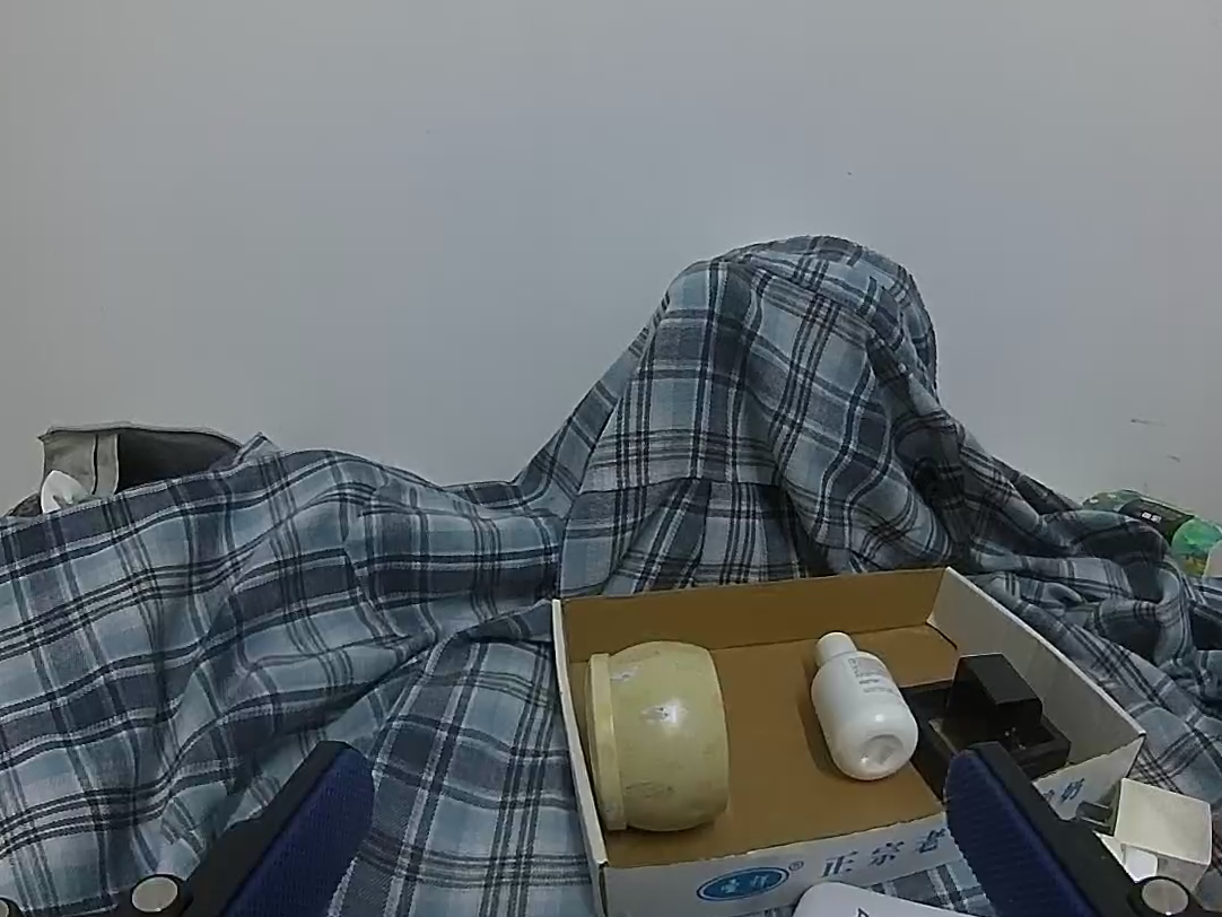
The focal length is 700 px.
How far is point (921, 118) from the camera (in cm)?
45.0
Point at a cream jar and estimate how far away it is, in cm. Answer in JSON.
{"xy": [662, 744], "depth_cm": 22.9}
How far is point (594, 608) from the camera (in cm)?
36.5
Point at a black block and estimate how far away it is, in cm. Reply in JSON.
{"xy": [989, 710], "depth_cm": 28.1}
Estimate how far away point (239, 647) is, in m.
0.300
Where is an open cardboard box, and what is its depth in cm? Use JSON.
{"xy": [846, 866], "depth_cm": 22.1}
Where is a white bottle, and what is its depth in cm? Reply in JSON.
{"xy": [862, 722], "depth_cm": 28.0}
